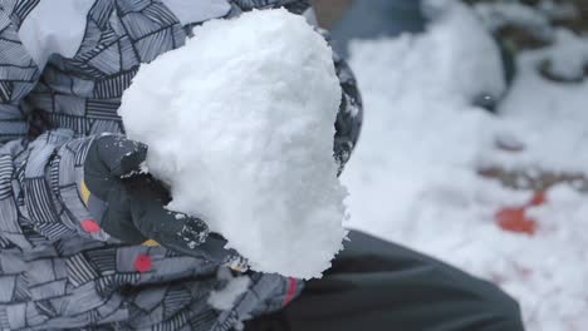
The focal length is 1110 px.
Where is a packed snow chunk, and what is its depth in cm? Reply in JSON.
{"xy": [248, 137], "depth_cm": 101.9}
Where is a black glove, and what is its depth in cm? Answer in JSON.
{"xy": [142, 203], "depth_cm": 109.4}
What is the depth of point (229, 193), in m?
1.026
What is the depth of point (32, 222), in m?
1.208
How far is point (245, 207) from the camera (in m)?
1.017
